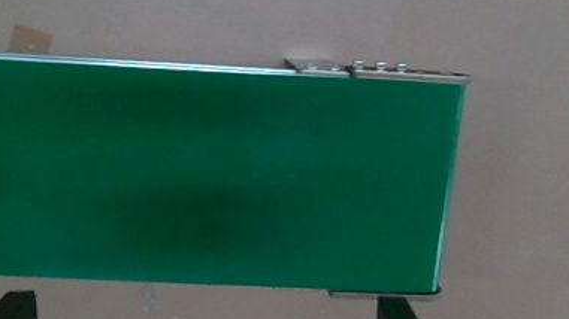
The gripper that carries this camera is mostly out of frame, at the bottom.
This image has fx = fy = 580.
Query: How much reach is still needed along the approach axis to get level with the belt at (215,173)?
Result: Around 21.6 centimeters forward.
